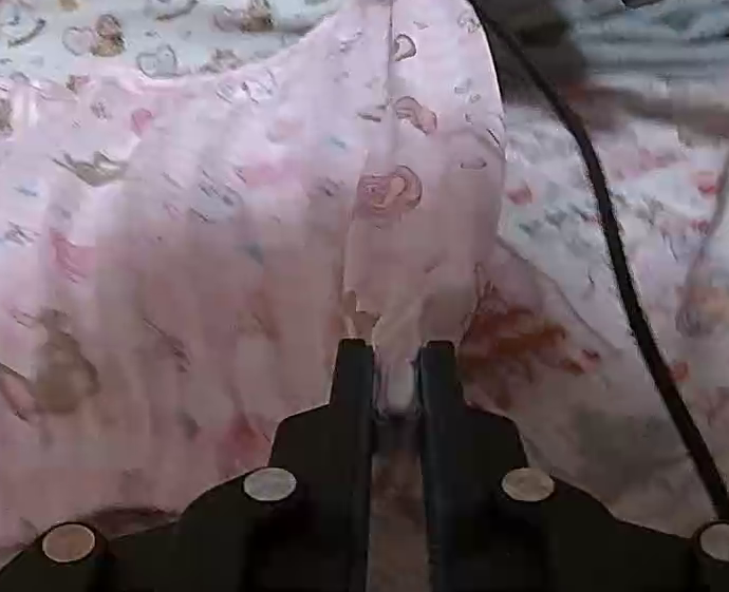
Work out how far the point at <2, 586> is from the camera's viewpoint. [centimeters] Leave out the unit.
6.2
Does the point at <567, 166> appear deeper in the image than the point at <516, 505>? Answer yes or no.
yes
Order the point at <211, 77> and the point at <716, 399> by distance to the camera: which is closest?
point at <716, 399>
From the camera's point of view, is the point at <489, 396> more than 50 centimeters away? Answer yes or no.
no
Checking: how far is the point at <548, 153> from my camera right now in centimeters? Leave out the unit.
31.4
